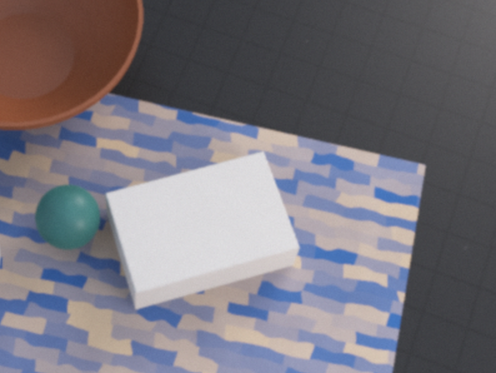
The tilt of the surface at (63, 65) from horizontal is 0 deg.
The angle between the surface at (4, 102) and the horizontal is 34 deg.
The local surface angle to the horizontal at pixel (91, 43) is 37 deg.
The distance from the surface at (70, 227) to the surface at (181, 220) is 72 mm.
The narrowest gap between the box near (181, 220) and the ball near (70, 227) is 6 mm.
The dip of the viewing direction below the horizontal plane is 65 deg.
